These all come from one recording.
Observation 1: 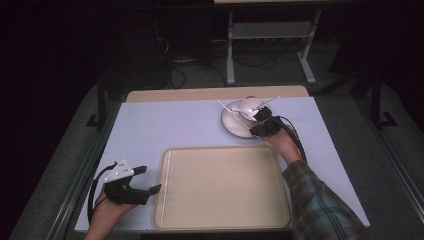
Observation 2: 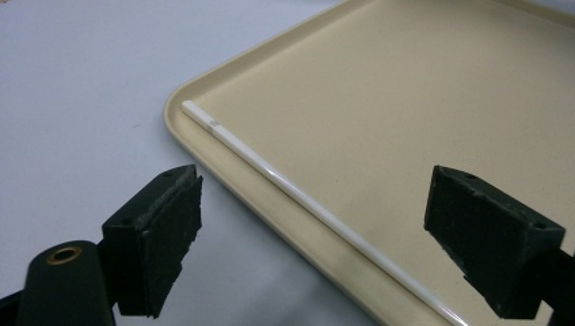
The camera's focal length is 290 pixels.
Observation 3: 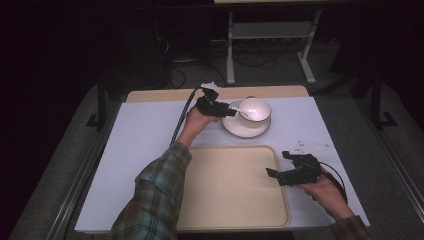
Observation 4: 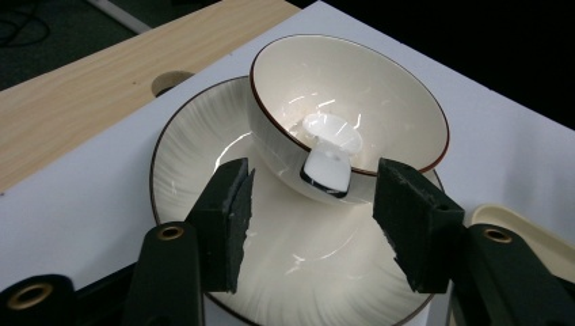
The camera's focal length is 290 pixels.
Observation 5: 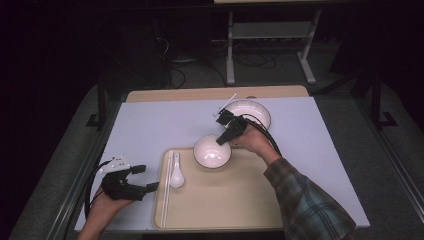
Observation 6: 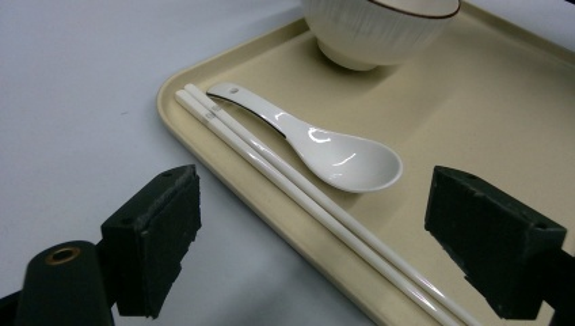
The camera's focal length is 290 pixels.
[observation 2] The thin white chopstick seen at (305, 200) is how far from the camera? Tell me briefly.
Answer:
Roughly 16.4cm from the viewpoint.
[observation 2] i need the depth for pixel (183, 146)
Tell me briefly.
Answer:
About 17.8cm.
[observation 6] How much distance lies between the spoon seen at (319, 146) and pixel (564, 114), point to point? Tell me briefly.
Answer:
Around 24.6cm.
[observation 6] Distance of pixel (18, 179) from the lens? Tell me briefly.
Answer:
Close to 15.3cm.
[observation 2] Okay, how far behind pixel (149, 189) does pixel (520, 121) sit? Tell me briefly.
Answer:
About 13.6cm further away.
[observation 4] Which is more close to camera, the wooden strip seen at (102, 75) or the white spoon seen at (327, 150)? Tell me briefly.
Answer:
The white spoon, by the look of it.
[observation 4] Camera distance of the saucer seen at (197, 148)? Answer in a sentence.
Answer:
I'd estimate 18.9cm.
